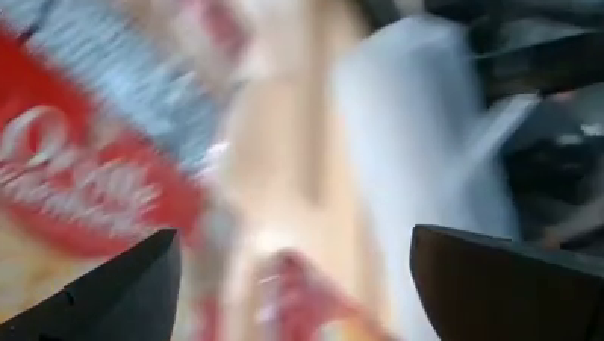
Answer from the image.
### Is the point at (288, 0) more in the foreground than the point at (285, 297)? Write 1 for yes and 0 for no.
0

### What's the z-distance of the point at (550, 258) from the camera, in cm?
8

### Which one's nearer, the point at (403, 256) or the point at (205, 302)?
point at (205, 302)

